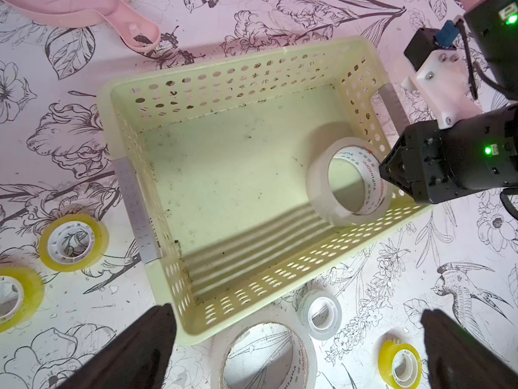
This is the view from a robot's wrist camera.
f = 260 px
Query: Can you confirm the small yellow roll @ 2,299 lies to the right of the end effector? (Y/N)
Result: N
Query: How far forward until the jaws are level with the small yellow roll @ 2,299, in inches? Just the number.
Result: 3.7
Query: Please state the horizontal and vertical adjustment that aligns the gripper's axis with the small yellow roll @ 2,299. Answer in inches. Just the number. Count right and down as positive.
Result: (-10.1, 4.2)
